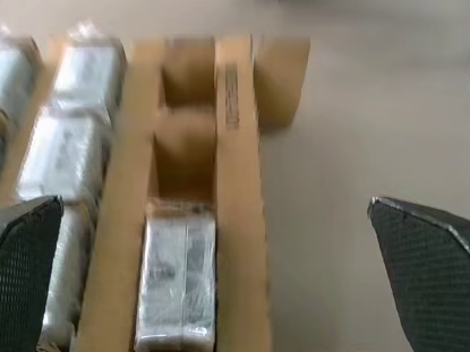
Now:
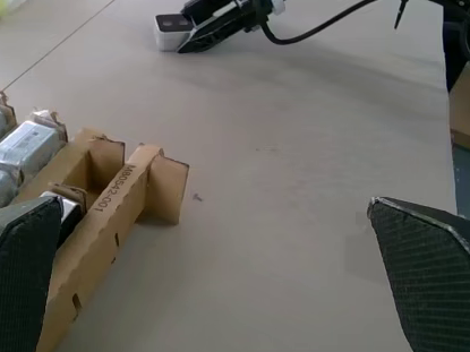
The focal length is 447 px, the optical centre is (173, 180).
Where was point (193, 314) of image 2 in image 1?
hidden
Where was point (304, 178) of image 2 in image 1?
[387, 32]
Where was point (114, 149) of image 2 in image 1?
[201, 52]
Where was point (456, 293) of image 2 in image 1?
on the gripper
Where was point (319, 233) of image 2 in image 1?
[446, 83]
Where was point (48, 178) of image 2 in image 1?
[137, 111]
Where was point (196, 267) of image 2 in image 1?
[348, 163]
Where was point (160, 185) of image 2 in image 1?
[271, 78]
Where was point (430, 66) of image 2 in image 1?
out of view
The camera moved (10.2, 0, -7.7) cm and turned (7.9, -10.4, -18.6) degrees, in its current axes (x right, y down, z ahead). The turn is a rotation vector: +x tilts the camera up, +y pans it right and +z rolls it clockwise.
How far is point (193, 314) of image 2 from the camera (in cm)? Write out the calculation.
Match in image 1: hidden, so can't triangulate
Depth ≈ 24.9 cm
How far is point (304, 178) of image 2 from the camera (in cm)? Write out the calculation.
Match in image 1: (387, 32)
Lens distortion: small
With the camera's turn undone = (387, 32) rotated by (-7.9, 10.4, 18.6) degrees = (520, 179)
Parallax in x = 520 - 304 = 216 px
Pixels from centre = 520 - 173 = 347 px
Depth = (focal length · move right - pixels from centre · move ahead) / parallax = (447 · 10.2 - 347 · (-7.7)) / 216 = (4559.4 - (-2671.9)) / 216 = 7231.3 / 216 = 33.5 cm
